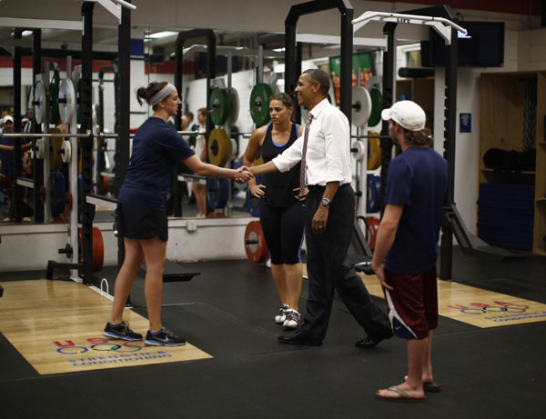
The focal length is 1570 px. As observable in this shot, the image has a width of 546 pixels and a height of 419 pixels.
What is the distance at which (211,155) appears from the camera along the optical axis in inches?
621

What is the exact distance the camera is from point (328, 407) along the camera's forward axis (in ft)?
22.9

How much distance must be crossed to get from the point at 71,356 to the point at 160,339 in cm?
68

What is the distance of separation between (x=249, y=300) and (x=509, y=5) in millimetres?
7967

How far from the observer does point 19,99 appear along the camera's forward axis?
48.3 feet

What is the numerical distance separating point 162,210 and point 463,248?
489 centimetres

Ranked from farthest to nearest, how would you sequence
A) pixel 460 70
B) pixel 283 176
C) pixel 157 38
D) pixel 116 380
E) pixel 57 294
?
pixel 460 70, pixel 157 38, pixel 57 294, pixel 283 176, pixel 116 380

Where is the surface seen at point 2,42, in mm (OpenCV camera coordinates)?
(-2465, -1525, 14258)

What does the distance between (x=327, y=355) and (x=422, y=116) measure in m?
2.24

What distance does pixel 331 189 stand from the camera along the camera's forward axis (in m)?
8.43

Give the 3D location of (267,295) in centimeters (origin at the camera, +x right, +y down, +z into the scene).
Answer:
(-4, 68, 1234)

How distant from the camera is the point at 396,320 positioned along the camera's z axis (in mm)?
6910

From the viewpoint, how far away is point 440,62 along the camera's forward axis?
1753 centimetres

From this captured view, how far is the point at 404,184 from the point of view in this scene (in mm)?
6648

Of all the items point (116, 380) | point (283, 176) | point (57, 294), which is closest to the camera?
point (116, 380)

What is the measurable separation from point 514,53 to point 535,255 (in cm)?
288

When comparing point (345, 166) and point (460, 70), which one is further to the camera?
point (460, 70)

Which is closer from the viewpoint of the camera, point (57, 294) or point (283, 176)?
point (283, 176)

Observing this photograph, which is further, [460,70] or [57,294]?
[460,70]

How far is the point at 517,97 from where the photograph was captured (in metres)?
18.6

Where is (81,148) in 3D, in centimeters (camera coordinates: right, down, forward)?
(-153, -49, 1247)

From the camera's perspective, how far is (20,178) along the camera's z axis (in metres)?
15.0

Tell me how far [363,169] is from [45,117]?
3.61 metres
